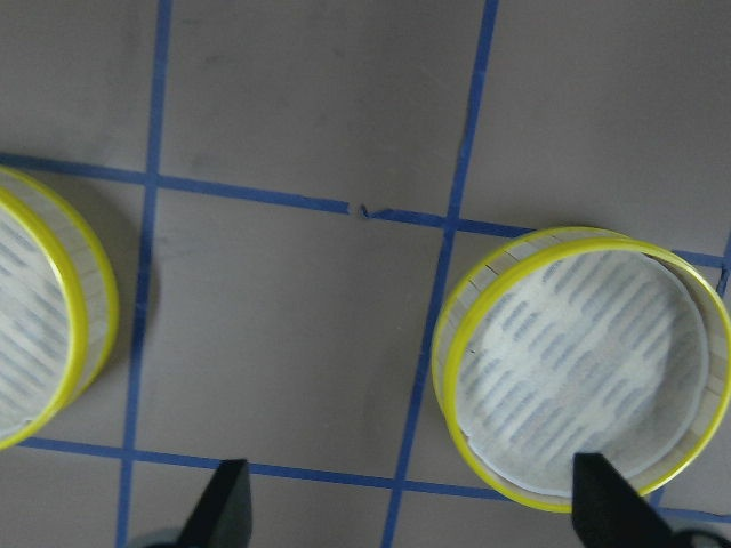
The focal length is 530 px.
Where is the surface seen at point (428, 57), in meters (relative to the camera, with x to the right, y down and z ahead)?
(0.043, -0.161, 0.399)

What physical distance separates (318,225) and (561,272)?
0.20m

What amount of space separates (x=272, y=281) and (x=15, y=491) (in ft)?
0.98

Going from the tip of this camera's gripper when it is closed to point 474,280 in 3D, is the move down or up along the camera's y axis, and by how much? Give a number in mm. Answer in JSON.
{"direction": "up", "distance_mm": 52}

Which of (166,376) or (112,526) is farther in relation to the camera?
(112,526)

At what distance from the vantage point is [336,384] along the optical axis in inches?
17.82

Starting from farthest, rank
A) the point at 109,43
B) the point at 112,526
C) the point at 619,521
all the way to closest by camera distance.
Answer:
the point at 112,526 > the point at 109,43 > the point at 619,521

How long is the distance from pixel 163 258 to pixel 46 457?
21.0 centimetres

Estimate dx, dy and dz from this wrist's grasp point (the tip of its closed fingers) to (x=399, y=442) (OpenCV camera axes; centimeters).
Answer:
(1.3, 9.2, 30.7)

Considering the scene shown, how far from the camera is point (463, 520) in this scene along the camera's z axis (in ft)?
1.59

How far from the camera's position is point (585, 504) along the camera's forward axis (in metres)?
0.14

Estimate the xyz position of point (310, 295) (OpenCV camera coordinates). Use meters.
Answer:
(-0.051, 0.020, 0.435)

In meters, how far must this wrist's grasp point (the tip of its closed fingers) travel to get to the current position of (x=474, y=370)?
0.28

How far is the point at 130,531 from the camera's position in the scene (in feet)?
1.56

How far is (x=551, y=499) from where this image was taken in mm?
429

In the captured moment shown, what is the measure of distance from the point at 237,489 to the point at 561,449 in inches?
14.91

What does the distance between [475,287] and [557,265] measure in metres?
0.07

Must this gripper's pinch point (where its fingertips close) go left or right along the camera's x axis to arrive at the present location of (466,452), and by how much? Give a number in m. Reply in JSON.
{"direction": "right", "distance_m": 0.061}

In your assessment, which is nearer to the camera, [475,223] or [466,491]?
[475,223]

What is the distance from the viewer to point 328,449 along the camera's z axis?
465mm

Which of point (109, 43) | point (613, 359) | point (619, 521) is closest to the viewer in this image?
point (619, 521)

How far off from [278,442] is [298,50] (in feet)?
1.06

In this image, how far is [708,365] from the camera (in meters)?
0.41

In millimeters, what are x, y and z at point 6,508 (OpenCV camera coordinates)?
(-326, 212, 465)

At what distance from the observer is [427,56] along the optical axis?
399 mm

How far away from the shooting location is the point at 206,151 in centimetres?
40.8

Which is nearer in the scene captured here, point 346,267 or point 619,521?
point 619,521
